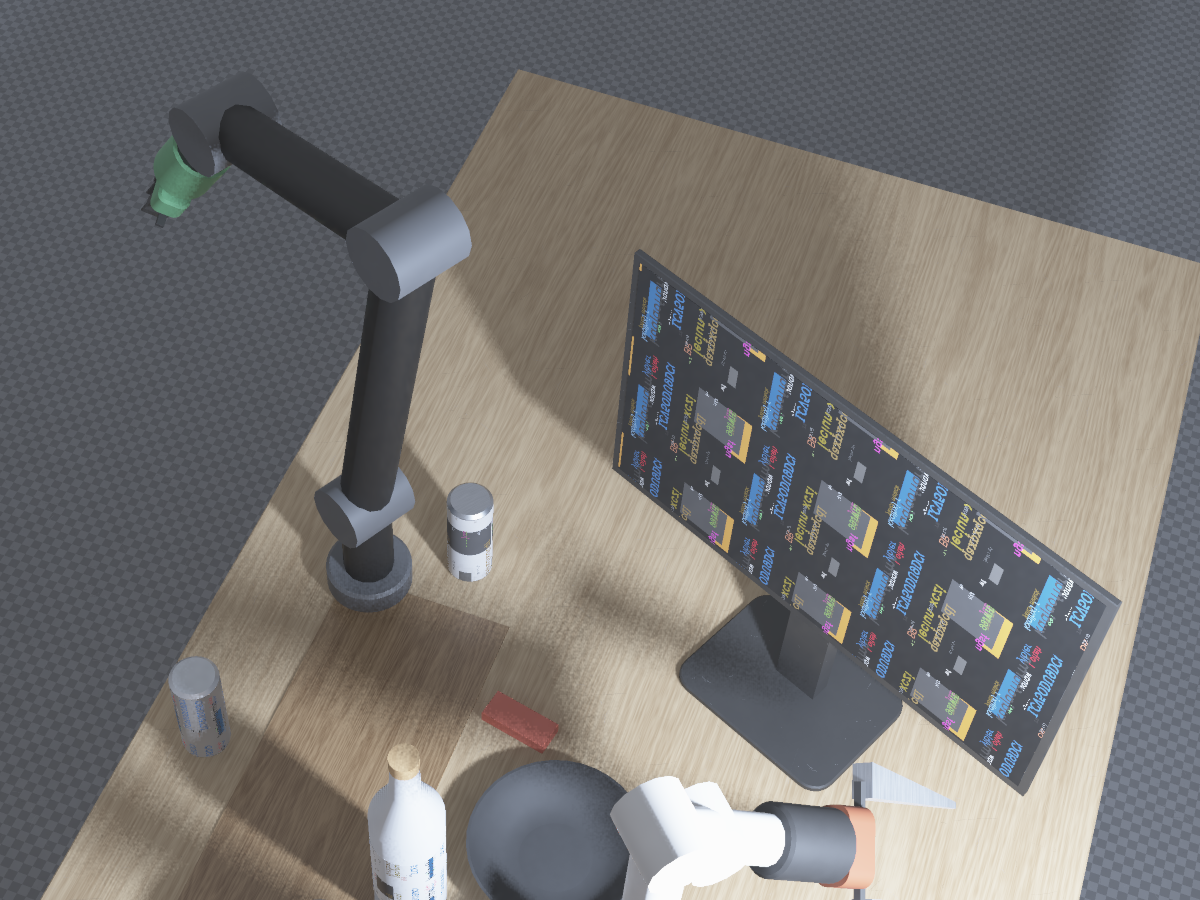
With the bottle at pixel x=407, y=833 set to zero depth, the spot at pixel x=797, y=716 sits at thirty-three centimetres.
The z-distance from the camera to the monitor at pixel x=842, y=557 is one hundred ninety-six centimetres.
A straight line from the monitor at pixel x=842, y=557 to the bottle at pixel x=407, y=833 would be fifty-two centimetres long.
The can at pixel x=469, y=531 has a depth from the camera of two hundred nineteen centimetres.
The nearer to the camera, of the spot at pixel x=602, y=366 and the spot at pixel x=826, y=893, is the spot at pixel x=826, y=893.
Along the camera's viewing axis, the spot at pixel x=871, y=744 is two hundred seventeen centimetres out.
